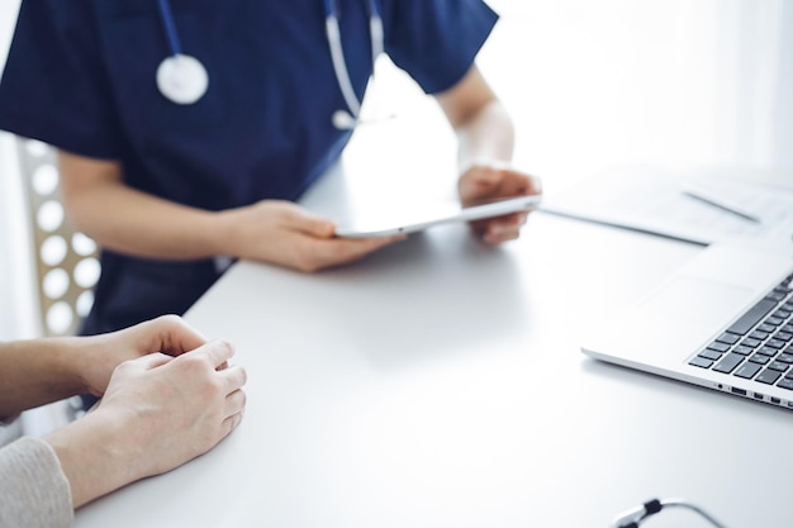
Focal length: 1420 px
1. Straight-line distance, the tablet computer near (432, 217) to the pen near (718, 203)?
approx. 31 centimetres
